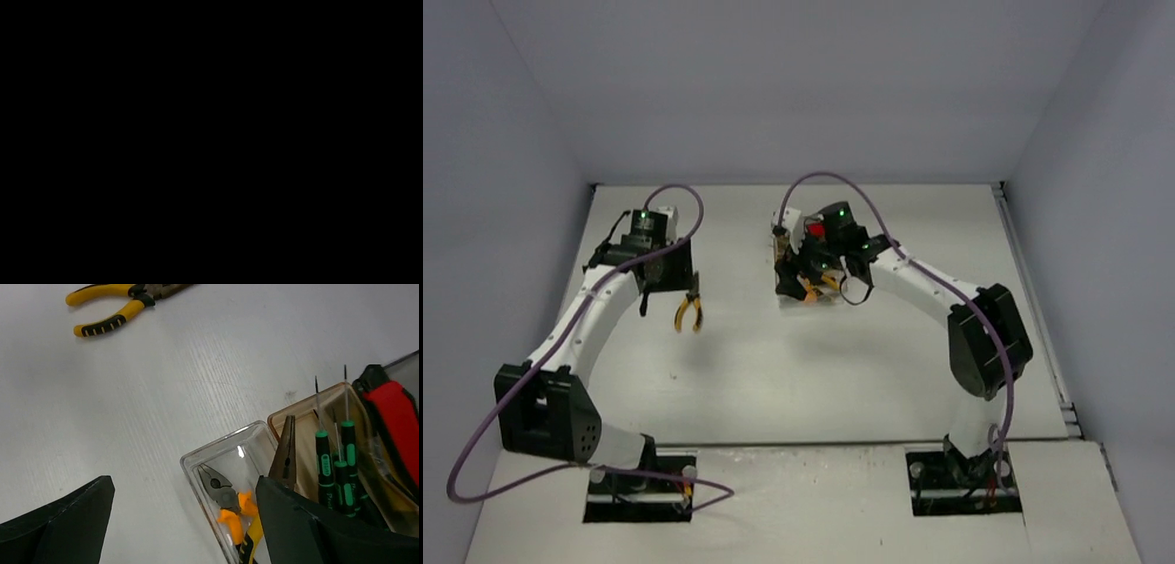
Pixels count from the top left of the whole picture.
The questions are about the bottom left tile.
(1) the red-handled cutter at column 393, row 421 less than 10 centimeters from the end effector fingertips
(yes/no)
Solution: no
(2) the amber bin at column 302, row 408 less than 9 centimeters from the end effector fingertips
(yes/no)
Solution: no
